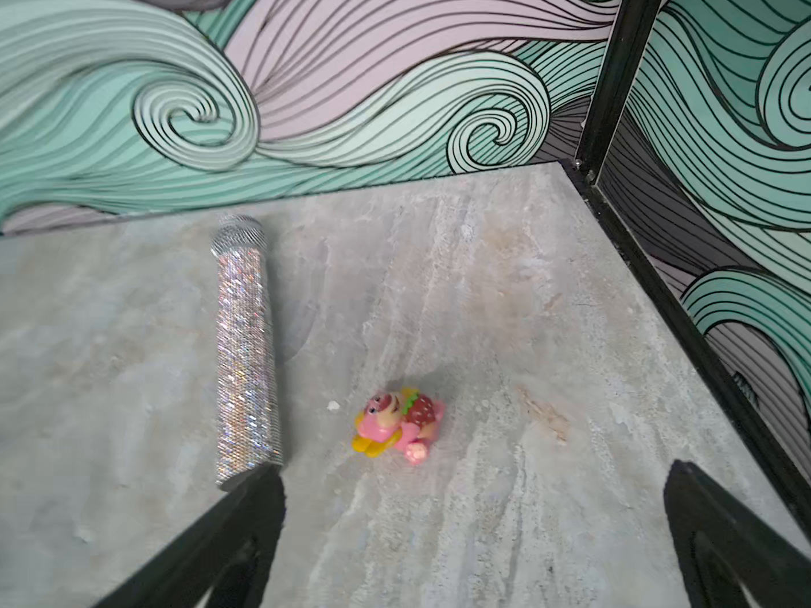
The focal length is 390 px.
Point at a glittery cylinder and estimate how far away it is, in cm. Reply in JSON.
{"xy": [248, 445], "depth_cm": 25.9}
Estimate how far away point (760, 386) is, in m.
0.391
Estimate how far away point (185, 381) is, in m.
0.314
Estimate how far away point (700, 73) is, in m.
0.389
